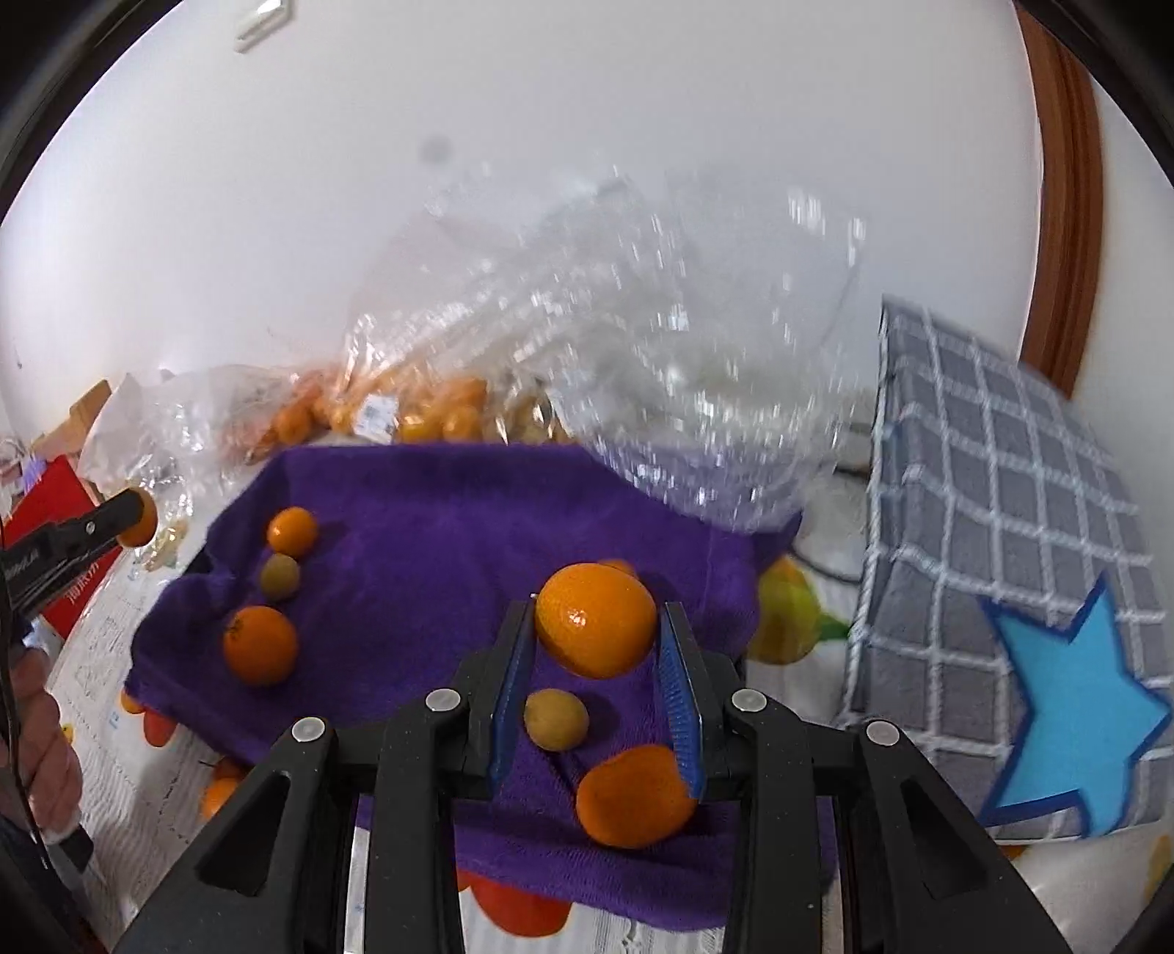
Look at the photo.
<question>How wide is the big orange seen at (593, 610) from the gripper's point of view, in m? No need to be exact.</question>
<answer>Approx. 0.03 meters</answer>
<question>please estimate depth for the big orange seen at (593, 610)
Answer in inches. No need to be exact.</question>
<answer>Approx. 4 inches</answer>
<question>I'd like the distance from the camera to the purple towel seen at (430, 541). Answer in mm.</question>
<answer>Approx. 252 millimeters</answer>
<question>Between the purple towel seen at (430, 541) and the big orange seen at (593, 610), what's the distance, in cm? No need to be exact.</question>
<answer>Approx. 17 centimeters</answer>
